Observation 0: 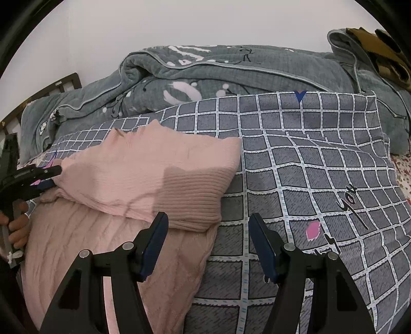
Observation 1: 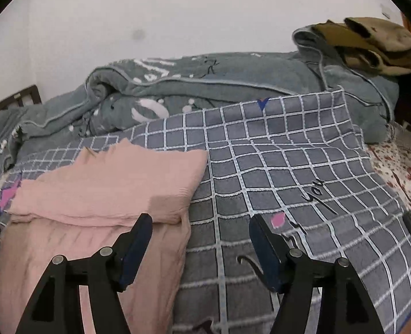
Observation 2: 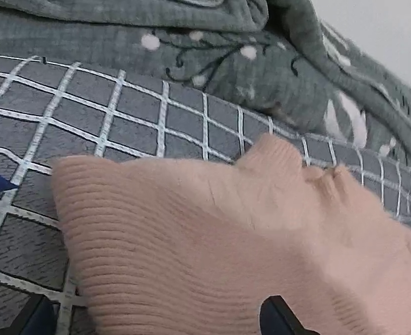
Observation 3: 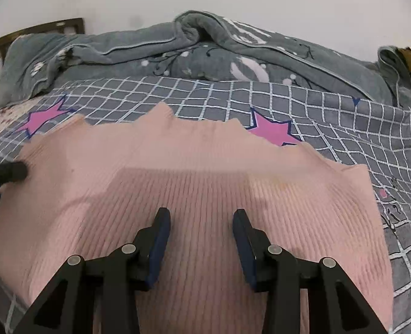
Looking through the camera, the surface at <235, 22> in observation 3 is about 47.1 centimeters away.
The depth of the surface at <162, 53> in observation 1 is 64.1 centimeters.
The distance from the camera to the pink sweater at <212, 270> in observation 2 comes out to 12.4 centimeters.
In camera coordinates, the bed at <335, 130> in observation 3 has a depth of 29.5 centimeters.
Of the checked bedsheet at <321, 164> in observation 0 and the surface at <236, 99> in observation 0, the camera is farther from the surface at <236, 99> in observation 0.
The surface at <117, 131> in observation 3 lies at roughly 19.9 centimeters from the camera.
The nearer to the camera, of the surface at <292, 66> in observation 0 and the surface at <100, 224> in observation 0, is the surface at <100, 224> in observation 0.
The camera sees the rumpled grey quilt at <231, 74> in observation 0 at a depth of 29.7 centimeters.
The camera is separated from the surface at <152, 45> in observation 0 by 55.7 centimeters.
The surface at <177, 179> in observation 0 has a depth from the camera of 14.5 centimeters.
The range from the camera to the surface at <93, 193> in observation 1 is 22.8 centimeters.
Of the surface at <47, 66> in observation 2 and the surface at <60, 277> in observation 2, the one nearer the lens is the surface at <60, 277> in observation 2.
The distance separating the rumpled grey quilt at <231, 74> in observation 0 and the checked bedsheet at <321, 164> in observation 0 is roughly 26.0 centimeters.
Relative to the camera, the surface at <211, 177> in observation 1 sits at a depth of 25.5 centimeters.
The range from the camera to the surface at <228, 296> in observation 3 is 8.0 centimeters.
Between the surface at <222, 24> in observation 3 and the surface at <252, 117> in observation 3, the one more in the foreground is the surface at <252, 117> in observation 3.
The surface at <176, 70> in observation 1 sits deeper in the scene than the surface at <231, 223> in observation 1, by 26.3 centimeters.
